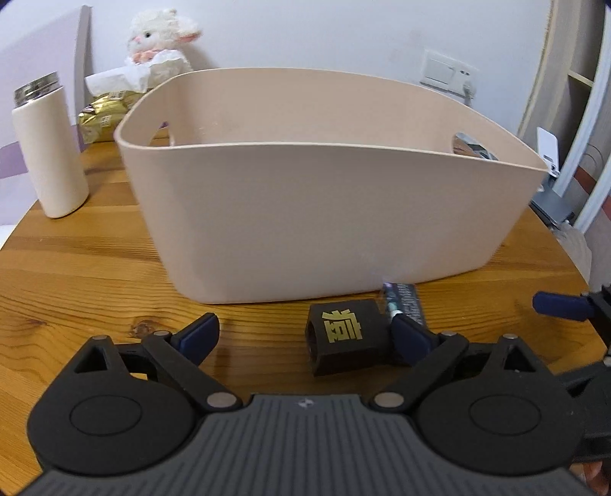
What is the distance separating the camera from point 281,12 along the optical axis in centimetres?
43.4

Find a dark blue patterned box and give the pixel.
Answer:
[404,300]

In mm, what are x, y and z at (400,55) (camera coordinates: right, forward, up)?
(214, 515, 441)

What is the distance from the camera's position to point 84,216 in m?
0.23

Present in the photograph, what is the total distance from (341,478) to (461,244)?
17.7cm

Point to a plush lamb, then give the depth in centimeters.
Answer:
[160, 42], 36.2 centimeters

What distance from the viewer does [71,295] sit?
6.58 inches

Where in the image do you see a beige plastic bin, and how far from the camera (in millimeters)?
(325,198), 120 millimeters

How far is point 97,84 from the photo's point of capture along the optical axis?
0.32 meters

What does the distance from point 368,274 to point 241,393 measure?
10.4cm

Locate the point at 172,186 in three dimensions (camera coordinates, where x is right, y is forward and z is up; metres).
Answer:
(-0.054, 0.103, 0.025)

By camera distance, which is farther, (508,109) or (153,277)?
(508,109)

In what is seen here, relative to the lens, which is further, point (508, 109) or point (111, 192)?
point (508, 109)

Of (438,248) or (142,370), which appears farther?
(438,248)

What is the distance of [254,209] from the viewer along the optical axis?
119 millimetres

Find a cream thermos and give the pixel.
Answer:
[47,146]

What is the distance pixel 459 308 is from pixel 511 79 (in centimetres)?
76.8

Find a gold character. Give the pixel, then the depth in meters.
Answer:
(346, 335), 0.140 meters

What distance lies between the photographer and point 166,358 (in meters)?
0.08

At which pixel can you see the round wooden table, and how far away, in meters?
(76,267), 0.186 meters

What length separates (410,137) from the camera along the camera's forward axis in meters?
0.32

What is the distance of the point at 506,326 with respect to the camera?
191 millimetres

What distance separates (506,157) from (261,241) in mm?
232
